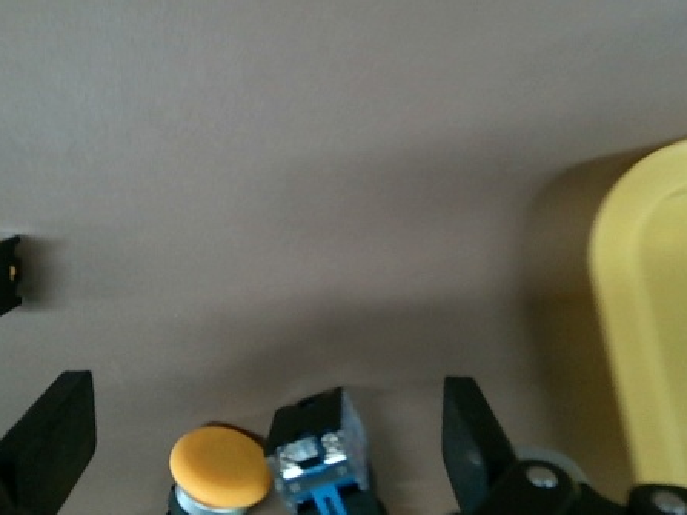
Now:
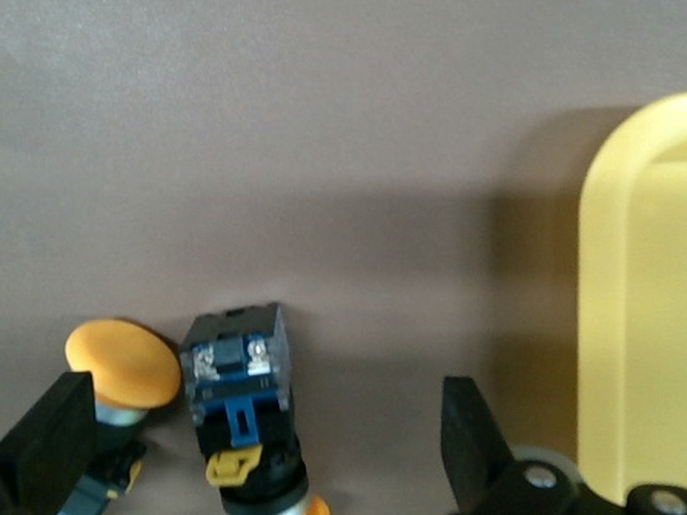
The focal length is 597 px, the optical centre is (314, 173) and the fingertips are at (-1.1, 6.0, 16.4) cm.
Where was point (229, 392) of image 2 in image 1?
[313, 483]
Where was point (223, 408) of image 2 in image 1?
[311, 496]
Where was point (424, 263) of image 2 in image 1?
[468, 334]
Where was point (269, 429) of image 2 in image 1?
[355, 509]
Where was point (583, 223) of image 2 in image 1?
[602, 277]
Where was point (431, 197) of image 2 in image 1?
[460, 274]
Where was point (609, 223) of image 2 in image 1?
[626, 272]
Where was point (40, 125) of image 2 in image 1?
[111, 272]
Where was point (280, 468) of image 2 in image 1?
out of view
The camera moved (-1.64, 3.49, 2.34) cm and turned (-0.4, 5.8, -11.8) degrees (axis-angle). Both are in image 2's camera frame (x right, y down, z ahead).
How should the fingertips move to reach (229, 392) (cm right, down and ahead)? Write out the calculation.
Same point in image 1: (313, 483)
Lens distortion: small
Without the rotation = (313, 483) rotated by (0.4, -5.8, 11.8) degrees = (189, 468)
Shift in y = 468 - 392 = 76 px
Pixels from centre = 468 - 173 = 295 px
Depth = (focal length × move down - pixels from centre × move ahead) / shift = (597 × 3.49 - 295 × 2.34) / 76 = (2083.53 - 690.3) / 76 = 1393.23 / 76 = 18.3 cm
Right of the camera = (x - centre x) × depth / focal length = (229 - 314) × 18.3 / 597 = -2.6 cm
Down from the camera = (y - centre y) × depth / focal length = (392 - 173) × 18.3 / 597 = 6.7 cm
Offset = (right, down, depth) - fingertips = (-2.6, 6.7, 18.3) - (-1.1, 6.0, 16.4) = (-1.5, 0.7, 1.9) cm
Between the fingers? no
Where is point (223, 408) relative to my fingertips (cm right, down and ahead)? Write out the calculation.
Same point in image 1: (311, 496)
Lens distortion: small
Without the rotation = (311, 496) rotated by (0.4, -5.8, 11.8) degrees = (185, 481)
Shift in y = 481 - 408 = 73 px
Pixels from centre = 481 - 173 = 308 px
Depth = (focal length × move down - pixels from centre × move ahead) / shift = (597 × 3.49 - 308 × 2.34) / 73 = (2083.53 - 720.72) / 73 = 1362.81 / 73 = 18.7 cm
Right of the camera = (x - centre x) × depth / focal length = (223 - 314) × 18.7 / 597 = -2.9 cm
Down from the camera = (y - centre y) × depth / focal length = (408 - 173) × 18.7 / 597 = 7.4 cm
Offset = (right, down, depth) - fingertips = (-2.9, 7.4, 18.7) - (-1.1, 6.0, 16.4) = (-1.8, 1.4, 2.3) cm
Between the fingers? no
